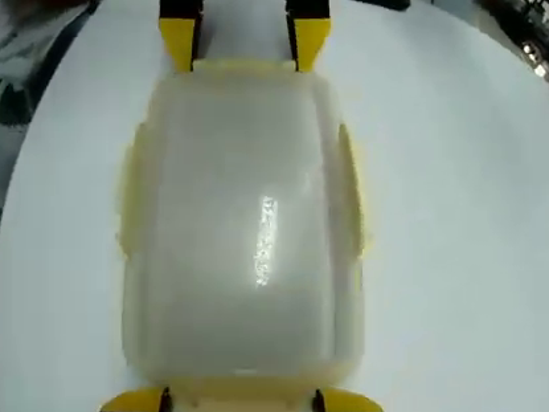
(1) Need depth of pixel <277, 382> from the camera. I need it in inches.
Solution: About 4.3 in.
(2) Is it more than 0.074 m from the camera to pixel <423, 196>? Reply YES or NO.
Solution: YES.
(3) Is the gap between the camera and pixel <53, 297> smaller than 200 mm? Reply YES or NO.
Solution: YES.
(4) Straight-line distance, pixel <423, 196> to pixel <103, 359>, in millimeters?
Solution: About 199 mm.
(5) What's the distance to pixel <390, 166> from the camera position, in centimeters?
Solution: About 15.8 cm.
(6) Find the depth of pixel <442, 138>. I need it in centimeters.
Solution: About 17.5 cm.
